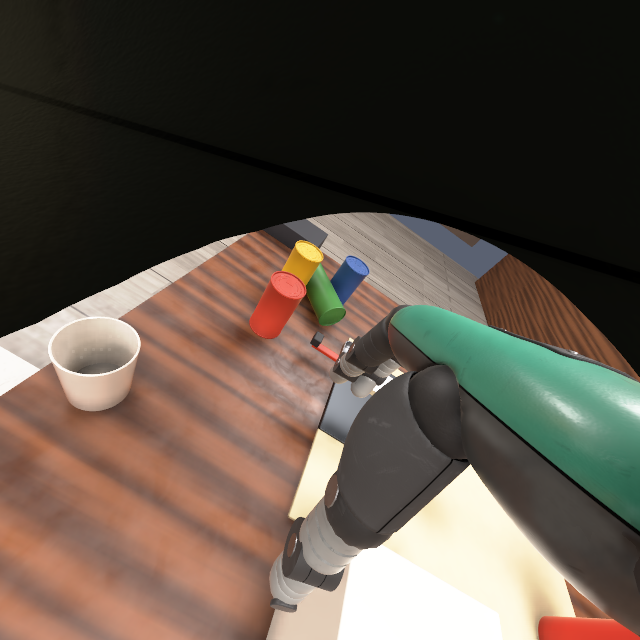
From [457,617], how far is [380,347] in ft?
0.84

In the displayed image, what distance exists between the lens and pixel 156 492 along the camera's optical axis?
0.29m

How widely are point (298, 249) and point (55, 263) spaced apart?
0.54 metres

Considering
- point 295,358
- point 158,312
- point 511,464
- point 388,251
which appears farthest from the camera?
point 388,251

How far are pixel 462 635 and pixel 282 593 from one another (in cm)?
21.0

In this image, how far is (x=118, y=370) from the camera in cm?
26.5

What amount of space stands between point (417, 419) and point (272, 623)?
327mm

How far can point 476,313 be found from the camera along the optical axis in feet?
10.79

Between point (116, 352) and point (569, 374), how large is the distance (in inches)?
15.70

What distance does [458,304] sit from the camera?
319.1 centimetres

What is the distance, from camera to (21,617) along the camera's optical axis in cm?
21.0

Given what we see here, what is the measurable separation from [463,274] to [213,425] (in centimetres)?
438.4

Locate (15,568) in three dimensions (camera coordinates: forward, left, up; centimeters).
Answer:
(22.2, 24.4, -19.9)

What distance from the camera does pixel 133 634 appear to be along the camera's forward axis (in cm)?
22.9

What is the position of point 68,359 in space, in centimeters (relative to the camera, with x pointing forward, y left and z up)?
(29.4, 26.6, -4.2)

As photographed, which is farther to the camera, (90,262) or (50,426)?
(50,426)

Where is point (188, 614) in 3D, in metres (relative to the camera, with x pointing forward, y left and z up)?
(0.250, 0.119, -0.266)

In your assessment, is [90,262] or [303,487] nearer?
[90,262]

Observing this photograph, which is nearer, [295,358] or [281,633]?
[281,633]

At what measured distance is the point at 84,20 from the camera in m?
0.03

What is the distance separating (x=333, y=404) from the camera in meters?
0.46

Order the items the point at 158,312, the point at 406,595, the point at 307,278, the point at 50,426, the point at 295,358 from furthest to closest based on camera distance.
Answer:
the point at 307,278
the point at 295,358
the point at 158,312
the point at 50,426
the point at 406,595

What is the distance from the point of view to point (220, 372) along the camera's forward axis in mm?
413
